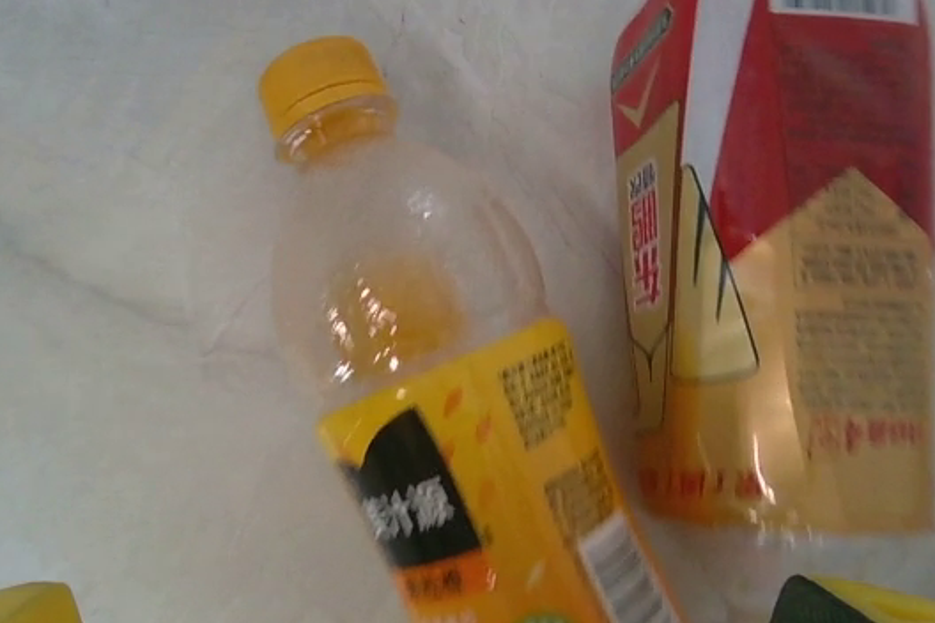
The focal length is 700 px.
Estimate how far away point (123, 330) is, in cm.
18.7
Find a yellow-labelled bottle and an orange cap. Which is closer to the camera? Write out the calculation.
Yellow-labelled bottle: pixel (457, 429), depth ~ 13.4 cm
Orange cap: pixel (324, 71), depth ~ 15.8 cm
Compare the depths: 13.4 < 15.8
Closer: yellow-labelled bottle
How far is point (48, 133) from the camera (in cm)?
19.1
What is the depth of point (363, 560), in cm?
18.8
